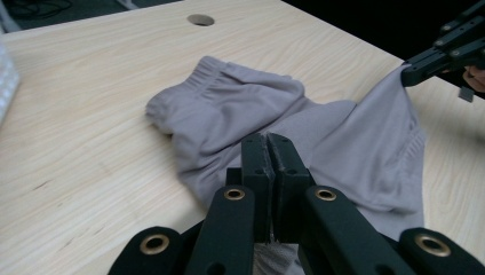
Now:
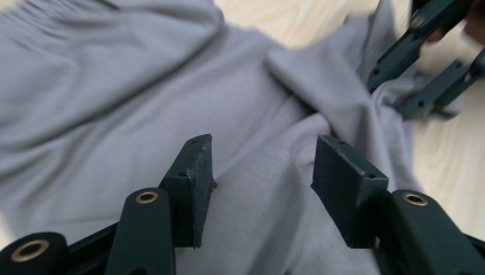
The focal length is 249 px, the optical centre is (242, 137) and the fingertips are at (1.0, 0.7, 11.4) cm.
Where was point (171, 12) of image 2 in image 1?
[273, 85]
